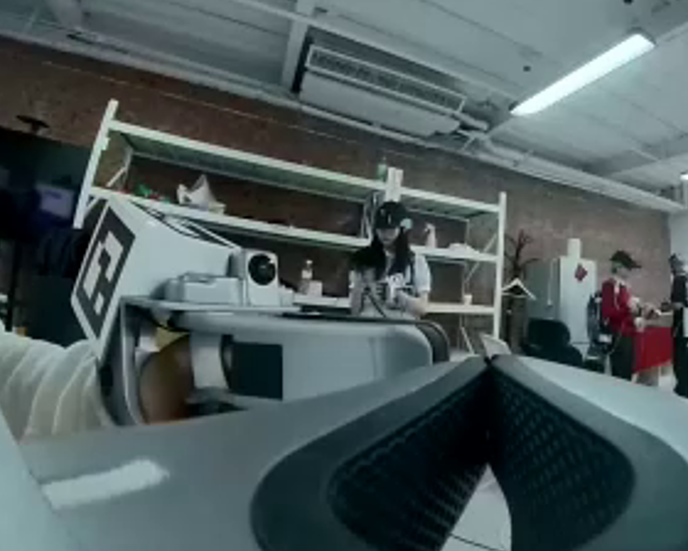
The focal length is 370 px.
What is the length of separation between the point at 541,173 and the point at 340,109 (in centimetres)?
231.9

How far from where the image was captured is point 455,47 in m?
2.36

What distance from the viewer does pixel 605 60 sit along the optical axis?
4.851ft

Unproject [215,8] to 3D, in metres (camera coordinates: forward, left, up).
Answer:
(2.479, 1.118, 1.862)

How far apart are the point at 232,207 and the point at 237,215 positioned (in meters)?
0.07

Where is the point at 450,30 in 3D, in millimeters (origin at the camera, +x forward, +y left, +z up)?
(2172, -636, 1691)

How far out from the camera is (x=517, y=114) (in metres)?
2.38

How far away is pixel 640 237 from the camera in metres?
4.18

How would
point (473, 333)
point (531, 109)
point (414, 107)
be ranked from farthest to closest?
point (473, 333)
point (414, 107)
point (531, 109)

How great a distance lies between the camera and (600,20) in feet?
5.18

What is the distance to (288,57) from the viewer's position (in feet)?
8.73

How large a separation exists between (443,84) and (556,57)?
38.00 inches

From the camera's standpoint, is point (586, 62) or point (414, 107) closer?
point (586, 62)

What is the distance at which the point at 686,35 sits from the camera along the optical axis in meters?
1.37

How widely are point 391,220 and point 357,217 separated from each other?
3.859 ft

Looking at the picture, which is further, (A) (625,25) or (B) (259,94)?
(B) (259,94)

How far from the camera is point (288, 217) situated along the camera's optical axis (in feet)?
10.59

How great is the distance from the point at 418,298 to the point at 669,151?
338.5 cm

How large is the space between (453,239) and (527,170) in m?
1.22

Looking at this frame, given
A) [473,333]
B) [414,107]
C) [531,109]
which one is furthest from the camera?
[473,333]

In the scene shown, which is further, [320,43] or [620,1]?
[320,43]

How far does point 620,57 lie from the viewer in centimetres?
141.5

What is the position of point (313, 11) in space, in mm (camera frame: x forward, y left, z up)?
(2319, 348, 1796)
